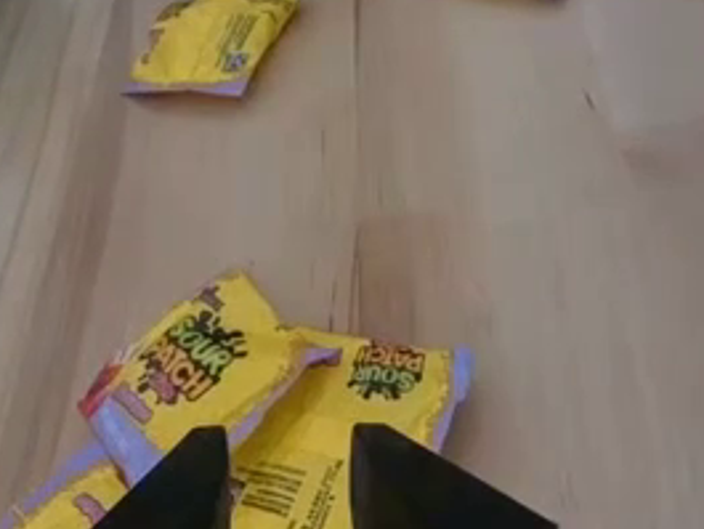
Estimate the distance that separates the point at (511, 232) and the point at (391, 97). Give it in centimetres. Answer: about 9.2 cm
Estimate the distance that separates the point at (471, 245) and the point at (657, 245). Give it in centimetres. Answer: about 5.8 cm
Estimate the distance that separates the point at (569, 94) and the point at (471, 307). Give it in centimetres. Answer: about 10.1 cm
